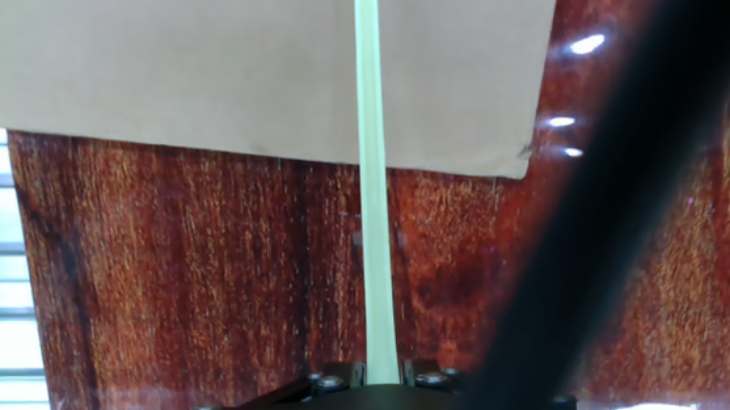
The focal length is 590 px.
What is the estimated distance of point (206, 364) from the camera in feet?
1.172

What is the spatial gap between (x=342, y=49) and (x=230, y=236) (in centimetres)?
12.1

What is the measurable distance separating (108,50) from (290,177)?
0.110m

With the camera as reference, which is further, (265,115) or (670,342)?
(670,342)

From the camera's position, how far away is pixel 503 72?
1.009 feet

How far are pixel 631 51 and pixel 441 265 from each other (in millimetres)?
151

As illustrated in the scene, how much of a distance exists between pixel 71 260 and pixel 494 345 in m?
0.246

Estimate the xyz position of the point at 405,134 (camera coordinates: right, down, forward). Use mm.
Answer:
(22, -38, 316)

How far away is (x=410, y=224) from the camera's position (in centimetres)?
33.2

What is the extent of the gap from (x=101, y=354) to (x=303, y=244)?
139 millimetres

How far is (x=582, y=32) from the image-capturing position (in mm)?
305

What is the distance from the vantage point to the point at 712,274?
1.109ft

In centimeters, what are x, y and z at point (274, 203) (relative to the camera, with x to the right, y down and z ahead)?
(-5.0, -0.1, 33.0)

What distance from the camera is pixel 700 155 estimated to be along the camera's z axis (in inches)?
12.38

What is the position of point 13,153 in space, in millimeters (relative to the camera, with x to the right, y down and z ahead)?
(-188, -27, 327)

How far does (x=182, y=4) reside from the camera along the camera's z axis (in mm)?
301

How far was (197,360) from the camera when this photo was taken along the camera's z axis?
1.170ft

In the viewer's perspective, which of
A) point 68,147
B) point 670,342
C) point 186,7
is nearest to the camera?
point 186,7

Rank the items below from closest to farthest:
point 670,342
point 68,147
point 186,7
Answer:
1. point 186,7
2. point 68,147
3. point 670,342

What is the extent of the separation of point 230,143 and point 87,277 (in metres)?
0.117

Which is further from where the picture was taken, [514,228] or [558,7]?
[514,228]

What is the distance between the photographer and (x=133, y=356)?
356 mm

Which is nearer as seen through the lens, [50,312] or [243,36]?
[243,36]
